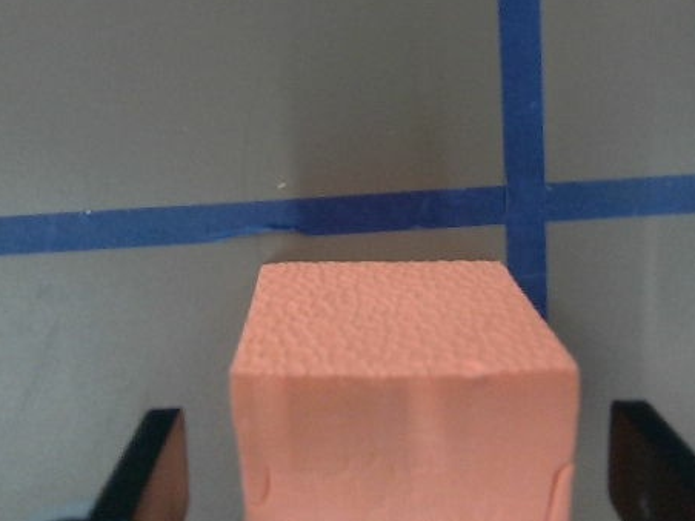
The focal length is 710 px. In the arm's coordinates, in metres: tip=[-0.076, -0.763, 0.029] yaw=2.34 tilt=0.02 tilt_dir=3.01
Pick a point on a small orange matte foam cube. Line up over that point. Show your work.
Small orange matte foam cube: at (406, 392)
Spot straight below the gripper: (393, 422)
Offset right in the image ≈ 0.000 m
Offset up in the image ≈ 0.022 m
Image right, in the arm's axes = (cos(yaw), sin(yaw)) = (cos(2.34), sin(2.34)) = (-0.696, 0.718)
Image up, in the arm's axes = (-sin(yaw), cos(yaw)) = (-0.718, -0.696)
Move = offset right × image right + offset up × image up = 0.000 × (-0.696, 0.718) + 0.022 × (-0.718, -0.696) = (-0.016, -0.015) m
New position = tip + move = (-0.076, -0.763) + (-0.016, -0.015) = (-0.092, -0.778) m
Length of the move = √((-0.016)² + (-0.015)²) = 0.022 m
Already lined up (within 0.02 m)? 0.022 ≥ 0.02, so no
